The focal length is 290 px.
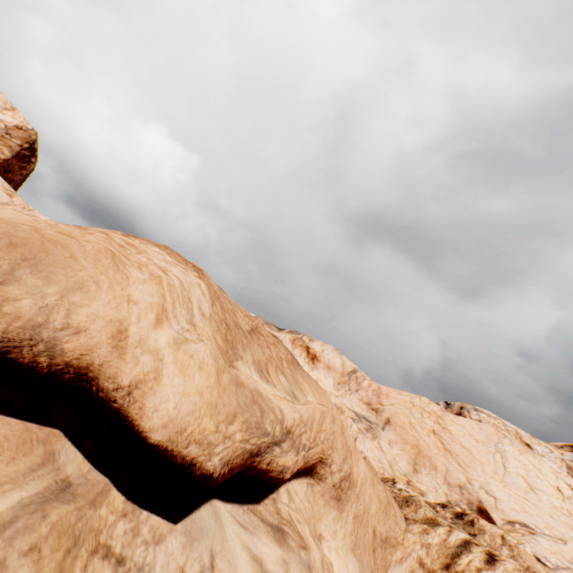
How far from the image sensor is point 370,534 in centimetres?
803

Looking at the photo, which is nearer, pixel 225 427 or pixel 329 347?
pixel 225 427

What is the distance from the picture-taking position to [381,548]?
329 inches

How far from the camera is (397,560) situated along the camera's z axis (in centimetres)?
848

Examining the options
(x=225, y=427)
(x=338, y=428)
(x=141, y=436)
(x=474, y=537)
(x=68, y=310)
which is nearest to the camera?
(x=68, y=310)

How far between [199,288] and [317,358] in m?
27.3

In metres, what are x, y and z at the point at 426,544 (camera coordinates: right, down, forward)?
(4.31, 7.95, 8.82)

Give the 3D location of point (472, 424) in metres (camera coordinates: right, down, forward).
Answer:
(15.30, 11.39, 23.59)

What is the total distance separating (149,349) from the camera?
4031 millimetres

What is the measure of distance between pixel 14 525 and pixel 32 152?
75.4m

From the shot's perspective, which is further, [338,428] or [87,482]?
[338,428]

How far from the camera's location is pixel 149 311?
423 centimetres

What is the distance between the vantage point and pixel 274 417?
5145 millimetres

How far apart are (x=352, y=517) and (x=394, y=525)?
102 inches

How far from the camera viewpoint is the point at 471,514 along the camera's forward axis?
11.4 meters

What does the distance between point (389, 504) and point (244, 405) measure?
7.85m

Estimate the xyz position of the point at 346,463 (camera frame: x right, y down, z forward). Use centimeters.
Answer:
(161, 478, 774)

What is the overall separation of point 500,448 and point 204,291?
84.5 ft

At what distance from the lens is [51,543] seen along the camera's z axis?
3.00 m

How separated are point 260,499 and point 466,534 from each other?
8547mm

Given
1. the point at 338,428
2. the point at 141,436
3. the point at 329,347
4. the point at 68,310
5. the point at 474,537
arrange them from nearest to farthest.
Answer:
the point at 68,310 → the point at 141,436 → the point at 338,428 → the point at 474,537 → the point at 329,347

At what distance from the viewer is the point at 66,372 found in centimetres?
342

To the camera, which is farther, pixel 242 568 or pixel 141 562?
pixel 242 568
